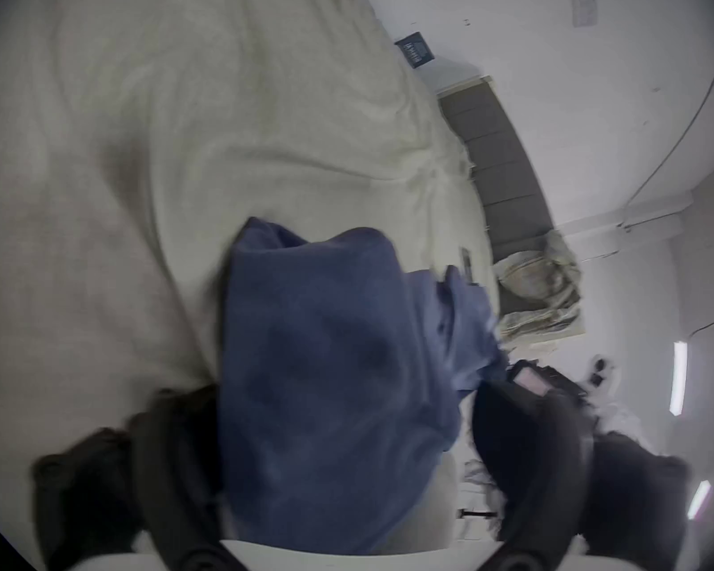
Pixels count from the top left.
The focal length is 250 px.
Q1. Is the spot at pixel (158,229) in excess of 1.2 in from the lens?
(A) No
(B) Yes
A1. (B) Yes

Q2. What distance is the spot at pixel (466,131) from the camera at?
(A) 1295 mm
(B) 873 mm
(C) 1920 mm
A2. (B) 873 mm

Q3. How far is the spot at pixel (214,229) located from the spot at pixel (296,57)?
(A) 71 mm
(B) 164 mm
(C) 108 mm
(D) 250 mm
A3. (B) 164 mm

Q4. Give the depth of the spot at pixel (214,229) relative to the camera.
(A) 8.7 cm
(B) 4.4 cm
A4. (A) 8.7 cm

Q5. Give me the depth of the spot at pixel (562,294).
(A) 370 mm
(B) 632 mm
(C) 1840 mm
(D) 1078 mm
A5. (B) 632 mm

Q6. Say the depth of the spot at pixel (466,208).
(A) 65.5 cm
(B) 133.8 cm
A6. (A) 65.5 cm

